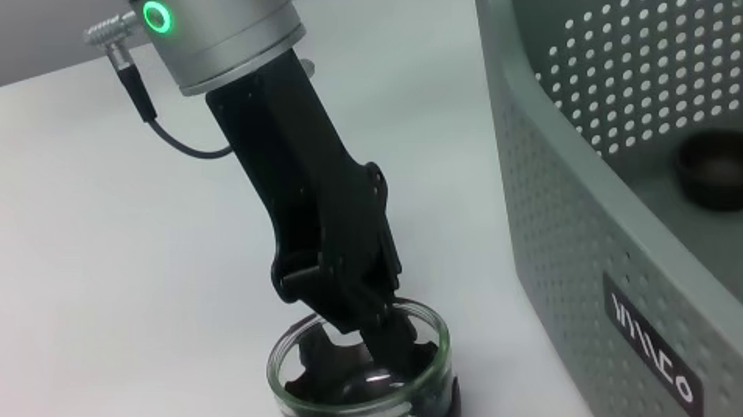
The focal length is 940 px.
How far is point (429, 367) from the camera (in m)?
0.376
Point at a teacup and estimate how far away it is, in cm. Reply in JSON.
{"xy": [365, 391], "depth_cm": 39.2}
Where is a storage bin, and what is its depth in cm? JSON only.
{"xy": [614, 181], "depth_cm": 28.9}
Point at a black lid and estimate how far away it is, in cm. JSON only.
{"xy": [725, 170], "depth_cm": 48.8}
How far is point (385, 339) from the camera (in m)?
0.382
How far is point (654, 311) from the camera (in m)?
0.292
